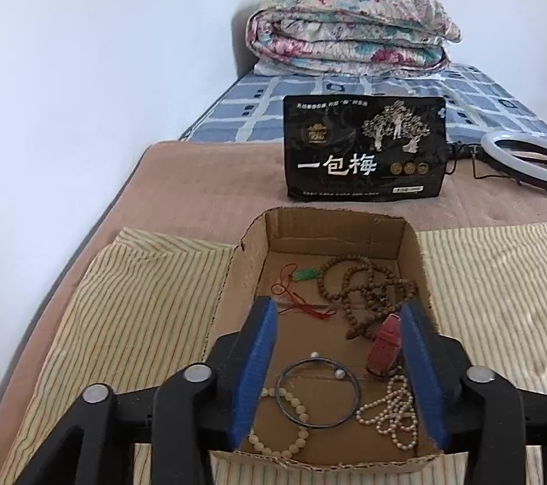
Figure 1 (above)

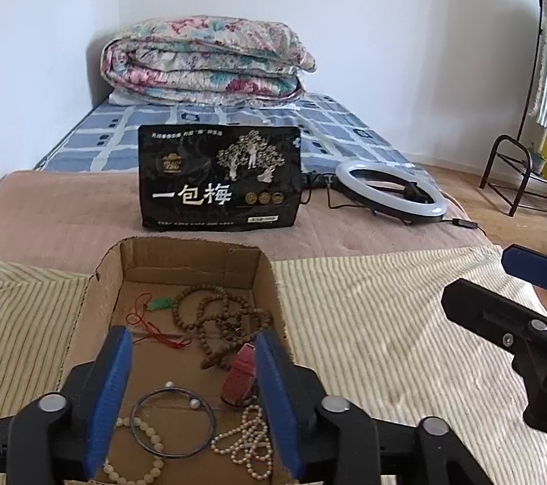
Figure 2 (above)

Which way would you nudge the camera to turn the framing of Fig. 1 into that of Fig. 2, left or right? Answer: Right
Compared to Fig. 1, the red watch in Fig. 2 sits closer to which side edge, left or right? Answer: Left
